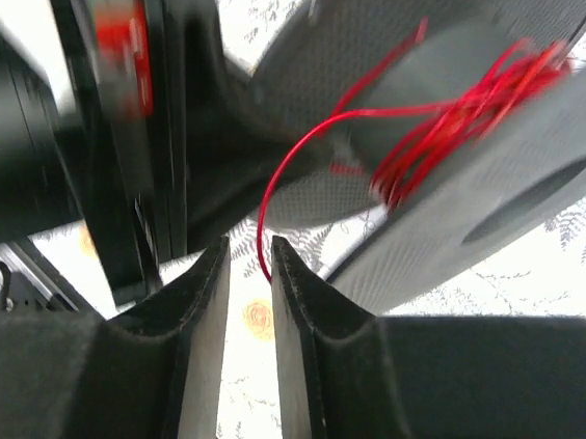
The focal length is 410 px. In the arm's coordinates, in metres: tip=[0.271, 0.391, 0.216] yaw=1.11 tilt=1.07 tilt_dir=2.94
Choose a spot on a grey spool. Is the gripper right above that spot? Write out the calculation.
Grey spool: at (344, 33)
Spot straight below the gripper: (361, 249)
Gap right in the picture: about 0.040 m, after correcting for the viewing angle (in raw pixels, the point is left of the landing spot)
Gap up in the picture: about 0.065 m
Picture right, in the arm's axes = (cos(yaw), sin(yaw)) = (cos(1.11), sin(1.11)) = (0.445, 0.896)
Picture up, in the arm's axes = (-sin(yaw), cos(yaw)) = (-0.896, 0.445)
Move = gap right * picture right + gap up * picture up = 0.040 * (0.445, 0.896) + 0.065 * (-0.896, 0.445) = (-0.040, 0.065) m
Goal = tip + move = (0.271, 0.391) + (-0.040, 0.065) = (0.231, 0.456) m
Distance to move = sqrt((-0.040)^2 + 0.065^2) = 0.076 m
Lined up (within 0.02 m)? 0.076 >= 0.02, so no
